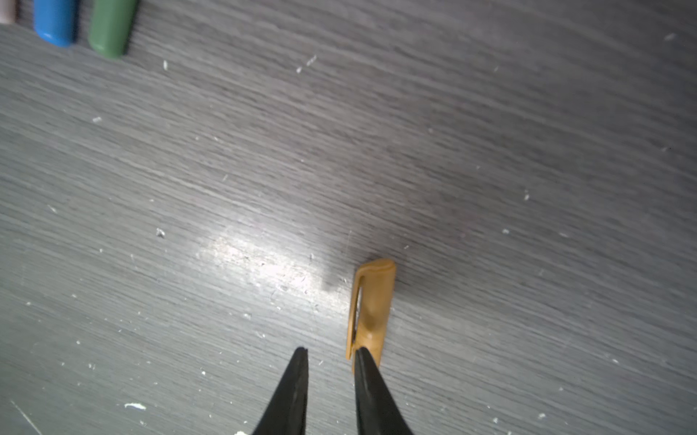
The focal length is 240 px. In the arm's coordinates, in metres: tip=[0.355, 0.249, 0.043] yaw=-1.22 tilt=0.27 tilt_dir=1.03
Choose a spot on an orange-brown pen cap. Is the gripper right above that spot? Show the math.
Orange-brown pen cap: at (374, 280)
Spot straight below the gripper: (339, 313)
Gap right in the image ~ 0.016 m
Gap up in the image ~ 0.022 m
Image right, in the arm's axes = (cos(yaw), sin(yaw)) = (cos(-1.22), sin(-1.22)) = (0.344, -0.939)
Image up, in the arm's axes = (-sin(yaw), cos(yaw)) = (0.939, 0.344)
Move = gap right * image right + gap up * image up = 0.016 * (0.344, -0.939) + 0.022 * (0.939, 0.344) = (0.026, -0.007) m
Target = tip + move = (0.355, 0.249) + (0.026, -0.007) = (0.381, 0.242) m
Length of the move = sqrt(0.026**2 + (-0.007)**2) = 0.027 m
Lined up (within 0.02 m)? 0.027 >= 0.02, so no
